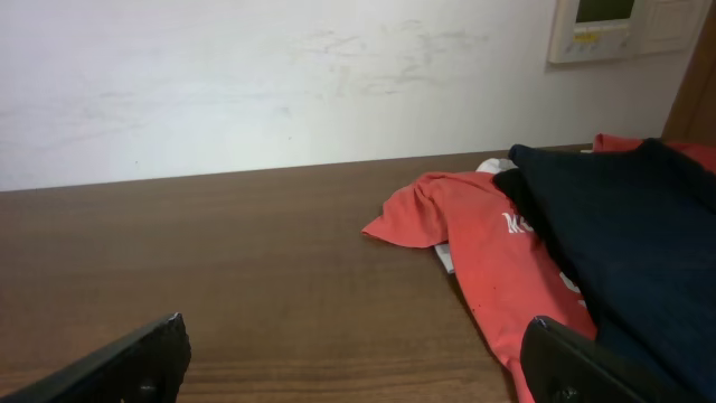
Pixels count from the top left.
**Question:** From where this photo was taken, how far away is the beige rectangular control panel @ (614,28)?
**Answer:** 21.8 inches.

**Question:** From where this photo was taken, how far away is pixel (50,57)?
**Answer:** 20.8 inches.

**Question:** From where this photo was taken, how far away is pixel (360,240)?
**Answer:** 16.8 inches.

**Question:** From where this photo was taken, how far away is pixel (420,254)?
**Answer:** 15.6 inches.

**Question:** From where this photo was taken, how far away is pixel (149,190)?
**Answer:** 23.1 inches.

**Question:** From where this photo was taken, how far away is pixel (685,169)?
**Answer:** 17.3 inches.

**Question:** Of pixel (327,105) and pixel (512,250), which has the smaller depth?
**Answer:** Pixel (512,250).

